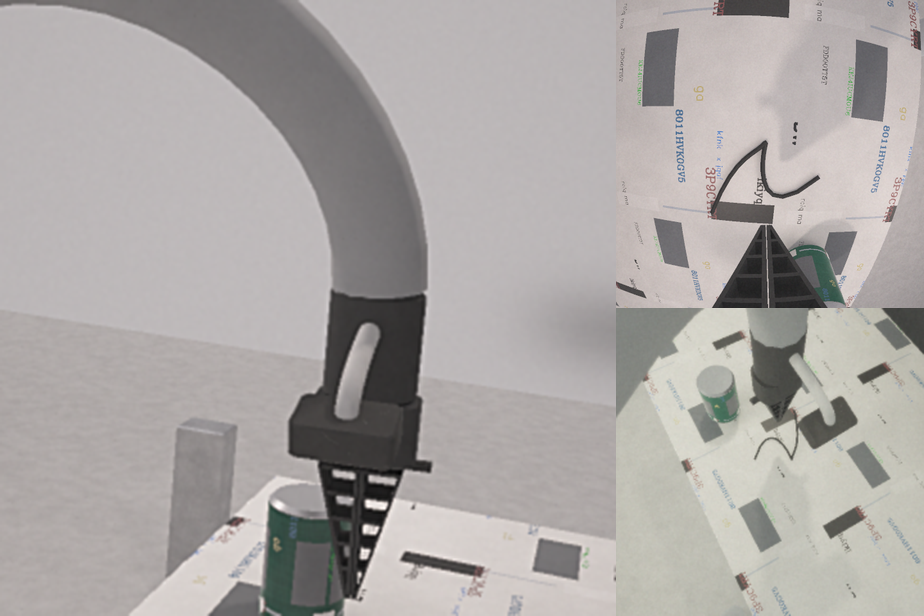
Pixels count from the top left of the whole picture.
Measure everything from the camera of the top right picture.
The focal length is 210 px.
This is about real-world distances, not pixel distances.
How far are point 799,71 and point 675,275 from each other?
37.4cm

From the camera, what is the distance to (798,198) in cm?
25.4

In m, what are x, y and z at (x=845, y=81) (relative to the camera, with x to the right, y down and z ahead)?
(0.089, -0.084, 0.218)

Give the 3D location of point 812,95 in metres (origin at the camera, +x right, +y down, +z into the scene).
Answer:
(0.048, -0.066, 0.222)

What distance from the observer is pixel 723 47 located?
0.672ft

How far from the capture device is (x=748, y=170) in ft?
0.80

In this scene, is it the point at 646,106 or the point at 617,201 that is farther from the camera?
the point at 617,201

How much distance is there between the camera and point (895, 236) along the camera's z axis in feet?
4.17

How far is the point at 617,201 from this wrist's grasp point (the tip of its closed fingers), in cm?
24.9

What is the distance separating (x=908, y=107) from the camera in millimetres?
226

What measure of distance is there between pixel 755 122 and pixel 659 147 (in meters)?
0.12

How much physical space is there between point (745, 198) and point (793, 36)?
0.20m

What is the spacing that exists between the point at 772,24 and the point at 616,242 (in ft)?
1.38

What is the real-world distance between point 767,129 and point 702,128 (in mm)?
76

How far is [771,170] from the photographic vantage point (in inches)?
9.58

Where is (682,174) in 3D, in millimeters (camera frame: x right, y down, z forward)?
(-110, 26, 242)

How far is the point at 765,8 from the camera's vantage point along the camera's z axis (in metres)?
0.19

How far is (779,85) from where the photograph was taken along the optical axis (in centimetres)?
21.8

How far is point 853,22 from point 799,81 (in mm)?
103

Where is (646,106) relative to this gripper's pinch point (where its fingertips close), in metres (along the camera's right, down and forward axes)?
(-0.150, -0.124, 0.054)

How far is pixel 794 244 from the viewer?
0.27 m
